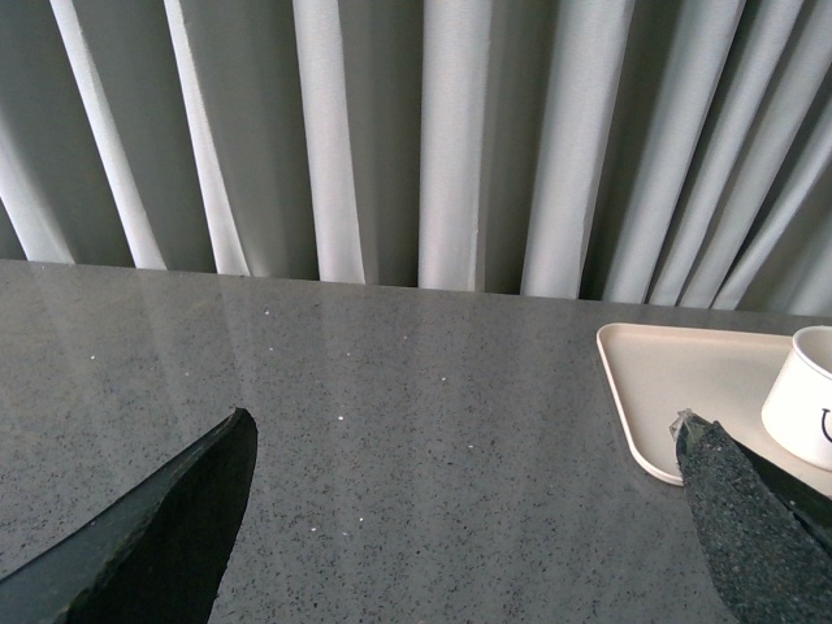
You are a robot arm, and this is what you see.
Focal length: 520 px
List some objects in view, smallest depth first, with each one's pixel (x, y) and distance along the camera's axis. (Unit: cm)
1. white mug: [797, 410]; 40.0 cm
2. beige tray: [654, 373]; 52.3 cm
3. gray curtain: [663, 152]; 53.3 cm

